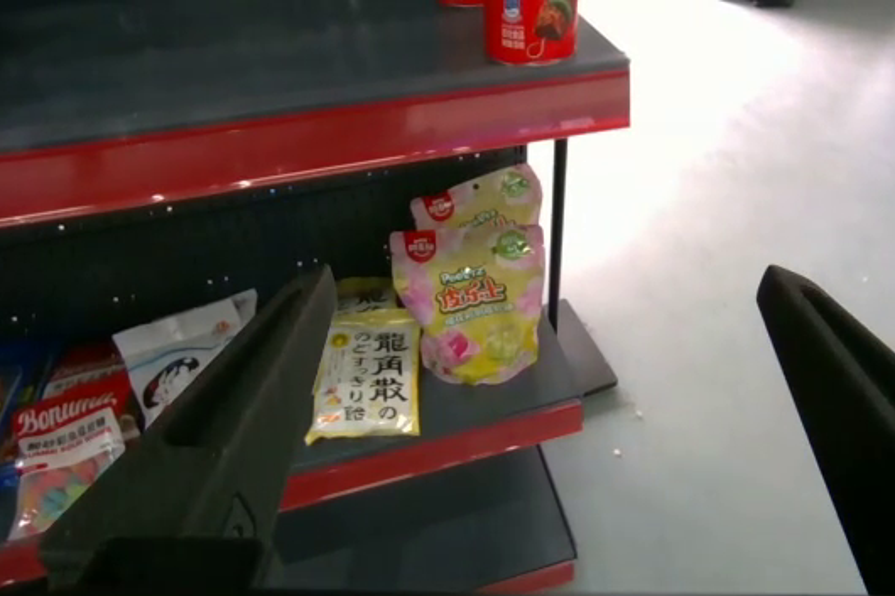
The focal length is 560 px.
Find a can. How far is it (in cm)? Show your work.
Pixel: (531, 26)
Opposite edges: (487, 32), (576, 32)
Span in pixels = 576 - 487 = 89 px
Physical span ~ 6.0 cm
Depth = focal length * physical span / span in pixels = 560 * 6.0 / 89 = 37.8 cm
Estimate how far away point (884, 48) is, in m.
2.678
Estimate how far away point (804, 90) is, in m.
2.404
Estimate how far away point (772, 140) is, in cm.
213.3
